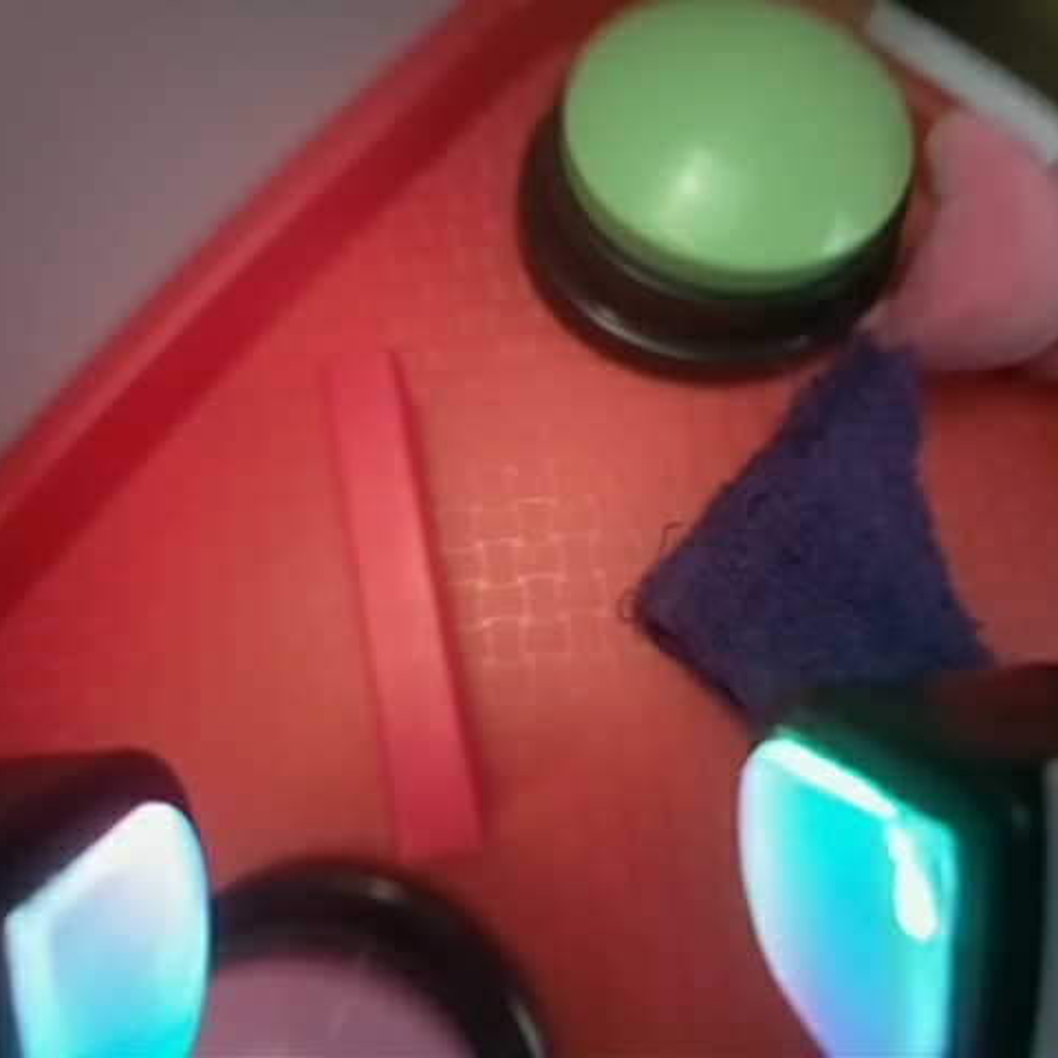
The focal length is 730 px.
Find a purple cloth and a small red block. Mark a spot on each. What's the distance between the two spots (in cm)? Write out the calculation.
Purple cloth: pixel (816, 554), depth ≈ 13.9 cm
Small red block: pixel (404, 607), depth ≈ 13.0 cm
Offset across the image ≈ 7.9 cm
Depth offset = 13.9 - 13.0 = 0.9 cm
Total distance = √(offset across the image² + depth offset²) = √(7.9² + 0.9²) = 8.0 cm
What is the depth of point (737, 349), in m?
0.153
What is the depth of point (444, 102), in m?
0.171
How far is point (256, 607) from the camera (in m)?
0.157
